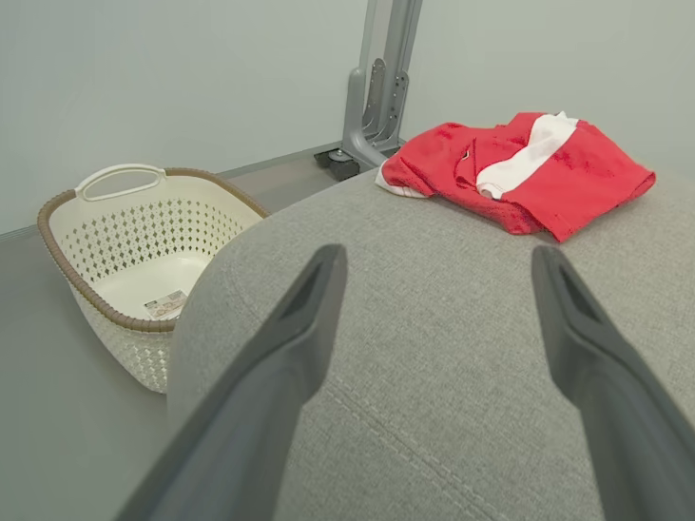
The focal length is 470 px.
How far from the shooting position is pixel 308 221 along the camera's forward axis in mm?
345

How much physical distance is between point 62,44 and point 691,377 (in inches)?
29.72

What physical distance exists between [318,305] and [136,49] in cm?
72.6

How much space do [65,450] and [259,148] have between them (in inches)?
22.76

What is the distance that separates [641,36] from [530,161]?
1.784 ft

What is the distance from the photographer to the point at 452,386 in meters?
0.24

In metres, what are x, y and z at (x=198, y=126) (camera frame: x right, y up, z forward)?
(-0.245, 0.225, 0.807)

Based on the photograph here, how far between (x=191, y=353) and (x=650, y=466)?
307 millimetres

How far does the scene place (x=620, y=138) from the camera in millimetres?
781

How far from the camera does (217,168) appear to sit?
879 mm

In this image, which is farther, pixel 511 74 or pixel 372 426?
pixel 511 74

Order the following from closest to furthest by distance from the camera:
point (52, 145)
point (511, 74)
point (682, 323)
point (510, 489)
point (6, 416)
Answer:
point (510, 489)
point (682, 323)
point (6, 416)
point (52, 145)
point (511, 74)

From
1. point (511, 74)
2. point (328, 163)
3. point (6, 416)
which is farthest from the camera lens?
point (328, 163)

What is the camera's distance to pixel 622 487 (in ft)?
0.20

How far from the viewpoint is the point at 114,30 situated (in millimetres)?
648

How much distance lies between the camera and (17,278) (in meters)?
0.72

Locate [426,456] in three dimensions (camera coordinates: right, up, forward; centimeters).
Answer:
(4.0, -9.8, 23.2)

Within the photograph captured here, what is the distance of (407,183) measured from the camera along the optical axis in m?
0.37

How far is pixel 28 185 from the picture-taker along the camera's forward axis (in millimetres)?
691

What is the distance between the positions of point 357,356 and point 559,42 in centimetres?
80.5

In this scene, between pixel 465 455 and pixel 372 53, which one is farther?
pixel 372 53

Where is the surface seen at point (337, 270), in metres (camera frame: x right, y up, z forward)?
(-0.002, -0.002, 0.097)

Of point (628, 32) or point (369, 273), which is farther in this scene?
point (628, 32)
